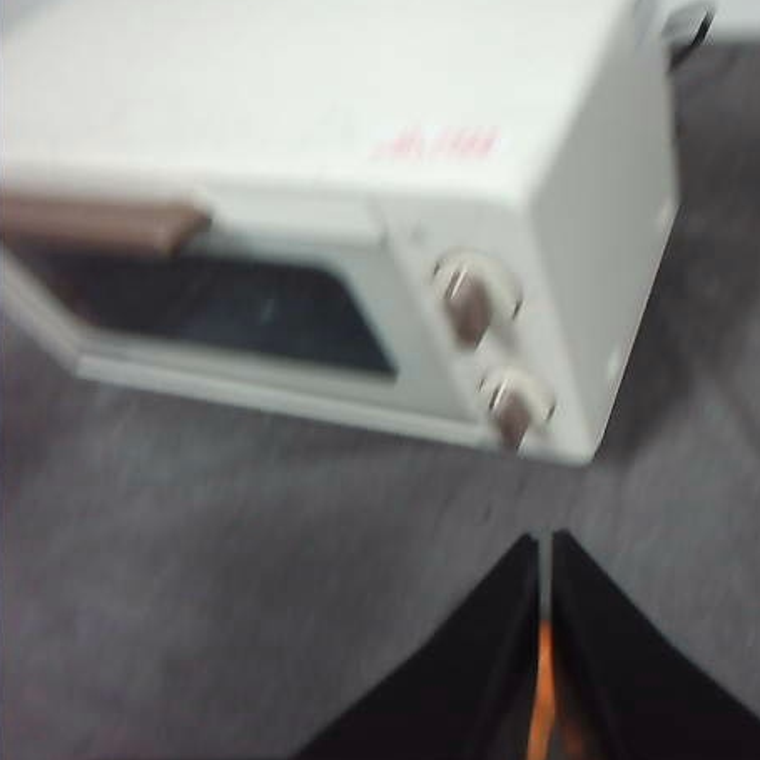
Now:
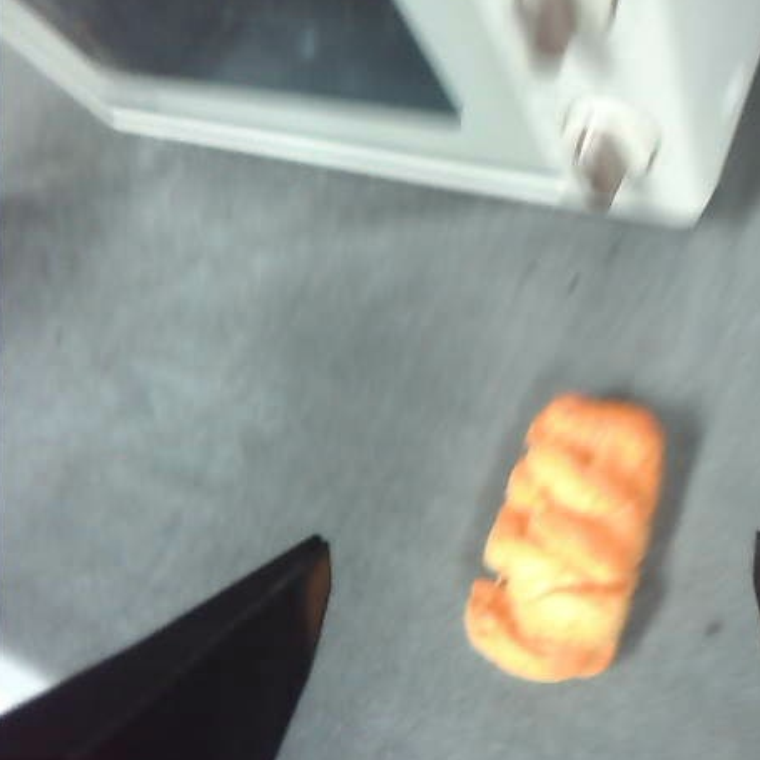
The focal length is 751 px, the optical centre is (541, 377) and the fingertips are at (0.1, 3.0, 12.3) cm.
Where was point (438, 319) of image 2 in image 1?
[364, 546]
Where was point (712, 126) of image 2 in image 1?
[597, 388]
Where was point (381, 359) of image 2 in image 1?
[307, 583]
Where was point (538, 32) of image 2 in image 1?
[461, 322]
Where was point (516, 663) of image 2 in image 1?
out of view
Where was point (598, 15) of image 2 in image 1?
[506, 314]
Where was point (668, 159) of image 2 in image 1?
[563, 412]
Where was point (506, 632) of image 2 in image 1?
out of view
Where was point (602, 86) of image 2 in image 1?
[510, 360]
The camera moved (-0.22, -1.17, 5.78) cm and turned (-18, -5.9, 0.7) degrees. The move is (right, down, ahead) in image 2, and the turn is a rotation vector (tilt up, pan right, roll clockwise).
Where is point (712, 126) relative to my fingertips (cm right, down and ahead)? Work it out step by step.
In image 1: (597, 388)
Lens distortion: small
Corrected for the turn = (597, 388) rotated by (18, 5.9, -0.7) degrees = (679, 142)
Parallax in x = 679 - 712 = -33 px
Pixels from centre = 679 - 541 = 138 px
Depth = (focal length * move right - pixels from centre * move ahead) / parallax = (751 * (-0.22) - 138 * 5.78) / (-33) = (-165.22 - 797.64) / (-33) = -962.86 / (-33) = 29.2 cm
Right of the camera = (x - centre x) * depth / focal length = (712 - 541) * 29.2 / 751 = 6.6 cm
Down from the camera = (y - centre y) * depth / focal length = (126 - 377) * 29.2 / 751 = -9.8 cm
Offset = (right, down, depth) - fingertips = (6.6, -9.8, 29.2) - (0.1, 3.0, 12.3) = (6.5, -12.8, 16.9) cm
If I closed now, would that point be between the fingertips? no
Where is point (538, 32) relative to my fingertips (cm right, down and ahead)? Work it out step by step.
In image 1: (461, 322)
Lens distortion: small
Corrected for the turn = (461, 322) rotated by (18, 5.9, -0.7) degrees = (534, 72)
Parallax in y = 72 - 32 = 40 px
Pixels from centre = 72 - 377 = -305 px
Depth = (focal length * move down - pixels from centre * move ahead) / parallax = (751 * (-1.17) - (-305) * 5.78) / 40 = (-878.67 - (-1762.9)) / 40 = 884.23 / 40 = 22.1 cm
Right of the camera = (x - centre x) * depth / focal length = (538 - 541) * 22.1 / 751 = -0.1 cm
Down from the camera = (y - centre y) * depth / focal length = (32 - 377) * 22.1 / 751 = -10.2 cm
Offset = (right, down, depth) - fingertips = (-0.1, -10.2, 22.1) - (0.1, 3.0, 12.3) = (-0.2, -13.2, 9.8) cm
If I closed now, would that point be between the fingertips? no
